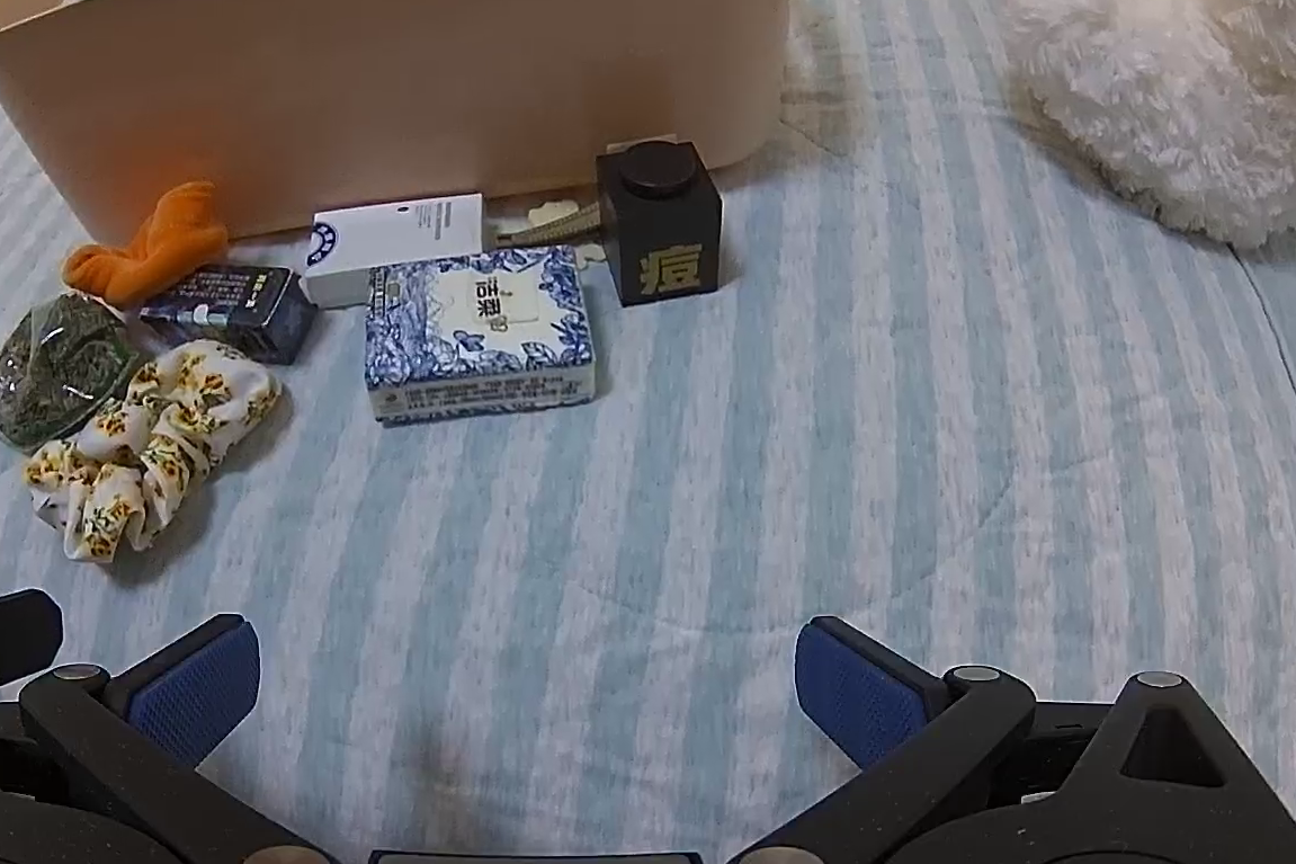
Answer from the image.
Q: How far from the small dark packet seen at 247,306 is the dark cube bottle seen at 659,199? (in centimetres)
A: 12.6
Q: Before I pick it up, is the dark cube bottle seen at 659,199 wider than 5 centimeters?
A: no
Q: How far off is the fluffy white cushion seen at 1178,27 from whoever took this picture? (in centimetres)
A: 21.0
